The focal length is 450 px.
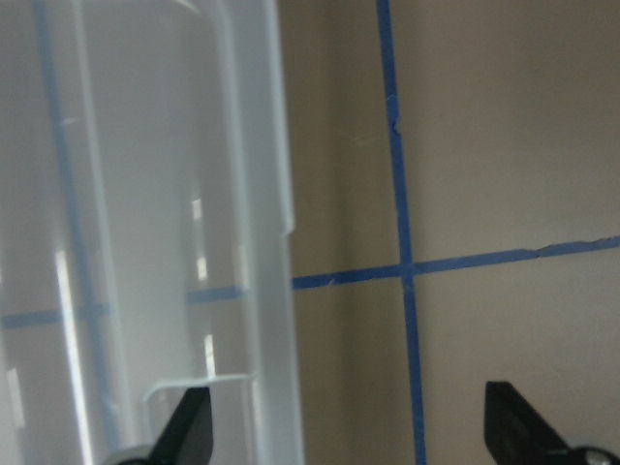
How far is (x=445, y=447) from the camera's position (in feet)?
1.275

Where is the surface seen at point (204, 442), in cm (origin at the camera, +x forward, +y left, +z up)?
(13.7, 3.3, -6.4)

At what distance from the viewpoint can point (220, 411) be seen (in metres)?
0.357

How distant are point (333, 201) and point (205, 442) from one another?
23.5cm

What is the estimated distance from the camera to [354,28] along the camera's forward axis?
335 millimetres

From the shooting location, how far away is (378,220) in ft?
1.169

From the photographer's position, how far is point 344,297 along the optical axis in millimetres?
360

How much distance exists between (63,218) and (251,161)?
140 millimetres

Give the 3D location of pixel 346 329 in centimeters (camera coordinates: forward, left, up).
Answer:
(36.3, -2.8, -7.9)

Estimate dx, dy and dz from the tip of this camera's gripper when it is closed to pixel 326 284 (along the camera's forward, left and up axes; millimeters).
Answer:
(196, 0, 17)

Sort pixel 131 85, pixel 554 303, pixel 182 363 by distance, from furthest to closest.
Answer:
1. pixel 554 303
2. pixel 182 363
3. pixel 131 85

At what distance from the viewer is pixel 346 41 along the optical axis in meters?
0.336

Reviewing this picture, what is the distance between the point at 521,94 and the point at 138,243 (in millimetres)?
319

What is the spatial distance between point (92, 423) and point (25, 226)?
0.514ft

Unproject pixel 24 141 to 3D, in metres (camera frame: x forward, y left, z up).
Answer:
(0.312, 0.200, 0.063)

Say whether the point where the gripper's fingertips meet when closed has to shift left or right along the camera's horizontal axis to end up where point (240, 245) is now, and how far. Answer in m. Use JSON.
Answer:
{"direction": "left", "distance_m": 0.066}

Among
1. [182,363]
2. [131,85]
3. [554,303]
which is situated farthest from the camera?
[554,303]

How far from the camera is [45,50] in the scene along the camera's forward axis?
307 millimetres

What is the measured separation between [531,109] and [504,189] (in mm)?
67

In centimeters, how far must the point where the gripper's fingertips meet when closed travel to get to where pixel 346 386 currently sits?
22.1

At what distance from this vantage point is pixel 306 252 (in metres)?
0.351

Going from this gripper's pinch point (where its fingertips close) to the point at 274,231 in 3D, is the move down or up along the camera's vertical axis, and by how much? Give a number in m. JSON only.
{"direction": "up", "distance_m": 0.059}

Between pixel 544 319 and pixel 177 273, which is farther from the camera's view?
pixel 544 319

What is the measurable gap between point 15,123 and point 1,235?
80 millimetres

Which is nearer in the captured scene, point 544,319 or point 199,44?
point 199,44

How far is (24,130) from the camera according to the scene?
31.1 cm

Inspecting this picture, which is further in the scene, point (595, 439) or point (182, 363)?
point (595, 439)
